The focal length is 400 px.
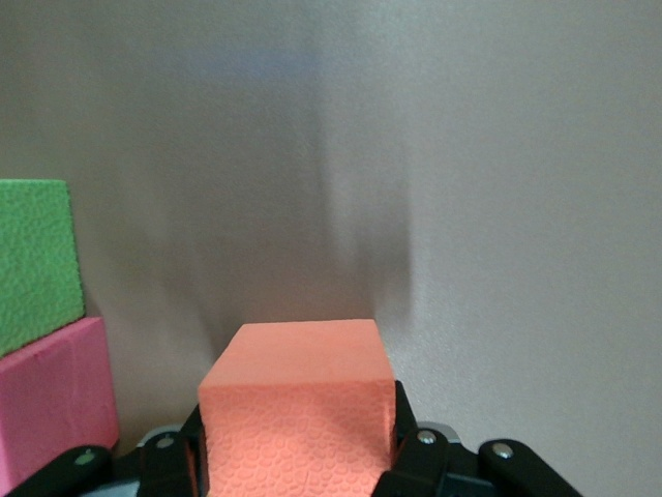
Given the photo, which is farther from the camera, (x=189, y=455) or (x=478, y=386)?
(x=478, y=386)

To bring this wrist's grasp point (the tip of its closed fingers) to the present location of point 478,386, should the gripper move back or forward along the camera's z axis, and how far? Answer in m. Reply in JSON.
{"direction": "forward", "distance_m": 0.023}

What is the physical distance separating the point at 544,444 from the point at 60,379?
0.214m

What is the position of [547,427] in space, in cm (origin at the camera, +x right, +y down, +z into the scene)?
(10.3, 8.5, 19.1)

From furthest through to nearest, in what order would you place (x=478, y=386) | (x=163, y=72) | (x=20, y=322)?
(x=478, y=386)
(x=163, y=72)
(x=20, y=322)

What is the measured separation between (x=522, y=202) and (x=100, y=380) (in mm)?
202

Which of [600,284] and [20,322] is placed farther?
[600,284]

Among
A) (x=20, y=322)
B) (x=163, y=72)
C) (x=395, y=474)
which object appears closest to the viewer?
(x=395, y=474)

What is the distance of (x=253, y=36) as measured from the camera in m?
0.165

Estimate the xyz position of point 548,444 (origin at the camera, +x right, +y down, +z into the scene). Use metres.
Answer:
(0.104, 0.094, 0.192)

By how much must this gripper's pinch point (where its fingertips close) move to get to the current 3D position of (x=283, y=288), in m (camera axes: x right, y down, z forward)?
(-0.011, -0.043, 0.015)

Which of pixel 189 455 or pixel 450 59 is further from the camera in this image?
pixel 450 59

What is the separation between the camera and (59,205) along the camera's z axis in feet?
0.539

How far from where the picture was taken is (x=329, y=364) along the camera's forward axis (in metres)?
0.129

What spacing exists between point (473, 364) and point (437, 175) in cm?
8.9

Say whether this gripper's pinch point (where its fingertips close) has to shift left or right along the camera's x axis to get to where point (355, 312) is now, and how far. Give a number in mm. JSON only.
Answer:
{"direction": "right", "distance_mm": 21}

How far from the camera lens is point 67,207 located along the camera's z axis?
16.9cm

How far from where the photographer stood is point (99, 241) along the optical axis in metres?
0.175

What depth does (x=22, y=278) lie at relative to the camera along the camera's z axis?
0.143 metres

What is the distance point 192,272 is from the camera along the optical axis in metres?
0.177

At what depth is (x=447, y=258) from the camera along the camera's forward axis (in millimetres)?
178

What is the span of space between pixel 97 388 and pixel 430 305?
151 millimetres

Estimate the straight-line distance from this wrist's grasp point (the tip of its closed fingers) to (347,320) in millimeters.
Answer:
37

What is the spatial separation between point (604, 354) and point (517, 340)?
43 mm

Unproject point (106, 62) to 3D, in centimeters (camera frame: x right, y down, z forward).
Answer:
(-9.5, -7.8, 16.5)

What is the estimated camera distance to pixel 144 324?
181 mm

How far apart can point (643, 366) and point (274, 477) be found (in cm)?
17.9
